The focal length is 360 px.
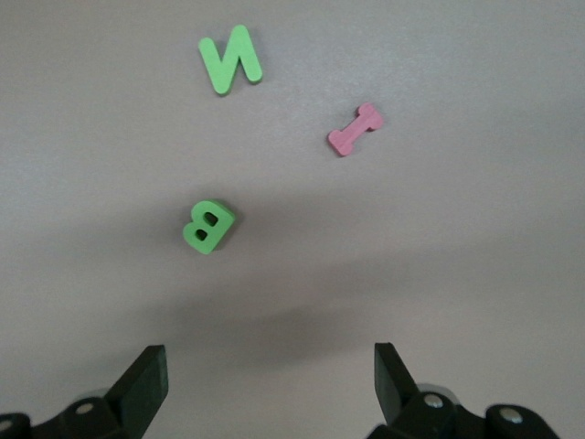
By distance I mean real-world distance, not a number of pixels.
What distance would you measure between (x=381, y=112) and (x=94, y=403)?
19.8 cm

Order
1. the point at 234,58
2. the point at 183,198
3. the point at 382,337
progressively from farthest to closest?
the point at 382,337 > the point at 183,198 > the point at 234,58

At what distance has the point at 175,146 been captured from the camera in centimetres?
21.6

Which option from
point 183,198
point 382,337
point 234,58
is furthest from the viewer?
point 382,337

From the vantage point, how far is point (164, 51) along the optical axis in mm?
206

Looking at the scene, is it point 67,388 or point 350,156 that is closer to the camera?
point 350,156

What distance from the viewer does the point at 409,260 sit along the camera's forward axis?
23.2 cm

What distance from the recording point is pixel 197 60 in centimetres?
20.7

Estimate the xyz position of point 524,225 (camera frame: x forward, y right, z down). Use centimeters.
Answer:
(22.9, 15.0, 0.3)

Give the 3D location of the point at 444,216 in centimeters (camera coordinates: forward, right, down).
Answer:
(22.7, 9.7, -0.3)

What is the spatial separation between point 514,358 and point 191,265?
23.3 centimetres

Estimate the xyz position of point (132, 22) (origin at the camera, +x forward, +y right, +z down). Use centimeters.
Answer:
(20.2, -9.3, -11.5)

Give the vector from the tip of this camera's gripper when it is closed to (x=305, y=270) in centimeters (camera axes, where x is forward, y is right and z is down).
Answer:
(6.9, 1.8, -2.7)

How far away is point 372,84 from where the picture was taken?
21.1 centimetres

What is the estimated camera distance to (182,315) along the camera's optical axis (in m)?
0.237

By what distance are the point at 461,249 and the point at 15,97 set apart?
0.292 m

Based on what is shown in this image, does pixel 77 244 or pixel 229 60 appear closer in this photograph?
pixel 229 60

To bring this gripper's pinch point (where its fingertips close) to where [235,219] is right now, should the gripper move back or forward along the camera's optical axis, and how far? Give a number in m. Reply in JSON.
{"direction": "forward", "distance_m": 0.061}

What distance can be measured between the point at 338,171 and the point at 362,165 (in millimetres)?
15

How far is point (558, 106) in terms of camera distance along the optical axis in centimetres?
21.5

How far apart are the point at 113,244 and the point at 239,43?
14.6 cm

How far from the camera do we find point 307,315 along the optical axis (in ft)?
0.782

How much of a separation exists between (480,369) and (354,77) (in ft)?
0.713

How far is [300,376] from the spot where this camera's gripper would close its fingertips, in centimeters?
9.8

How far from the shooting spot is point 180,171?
21.9 cm

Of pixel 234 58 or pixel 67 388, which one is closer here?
pixel 234 58

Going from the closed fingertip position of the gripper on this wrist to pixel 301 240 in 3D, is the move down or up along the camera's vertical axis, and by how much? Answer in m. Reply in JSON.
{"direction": "up", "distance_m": 0.047}
